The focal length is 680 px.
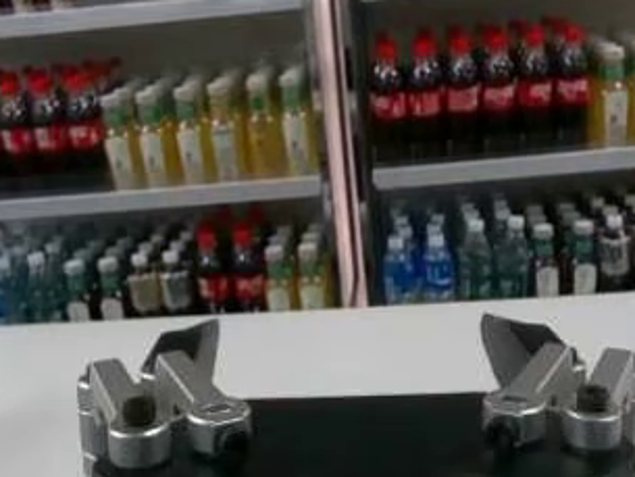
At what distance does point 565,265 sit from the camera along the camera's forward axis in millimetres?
1342

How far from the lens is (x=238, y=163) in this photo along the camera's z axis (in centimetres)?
137.7

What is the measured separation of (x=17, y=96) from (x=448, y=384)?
1212mm

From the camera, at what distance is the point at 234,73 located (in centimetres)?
146.8

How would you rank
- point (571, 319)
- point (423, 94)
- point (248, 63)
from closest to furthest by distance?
1. point (571, 319)
2. point (423, 94)
3. point (248, 63)

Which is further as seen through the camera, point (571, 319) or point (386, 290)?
point (386, 290)

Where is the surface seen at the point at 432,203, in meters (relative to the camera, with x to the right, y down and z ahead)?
(0.264, -0.081, 1.544)

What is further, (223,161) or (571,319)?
(223,161)

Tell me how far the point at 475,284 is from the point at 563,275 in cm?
17.8

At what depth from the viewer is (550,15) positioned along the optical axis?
1473 millimetres

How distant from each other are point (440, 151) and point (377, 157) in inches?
4.95

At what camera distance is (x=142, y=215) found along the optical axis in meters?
1.660

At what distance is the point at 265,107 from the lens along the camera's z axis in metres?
1.355

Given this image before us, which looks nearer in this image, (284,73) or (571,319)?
(571,319)

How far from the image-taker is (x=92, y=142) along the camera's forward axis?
4.561 ft

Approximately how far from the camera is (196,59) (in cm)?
160.0

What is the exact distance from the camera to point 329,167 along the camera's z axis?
124.2cm

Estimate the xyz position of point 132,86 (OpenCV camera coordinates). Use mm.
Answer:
(-386, -320, 1459)

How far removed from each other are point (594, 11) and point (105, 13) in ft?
3.423

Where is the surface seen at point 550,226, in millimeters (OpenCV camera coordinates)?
(464, -25, 1322)

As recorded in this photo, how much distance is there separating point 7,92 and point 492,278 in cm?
103.9

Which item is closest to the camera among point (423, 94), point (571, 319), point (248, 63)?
point (571, 319)

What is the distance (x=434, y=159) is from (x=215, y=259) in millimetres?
491
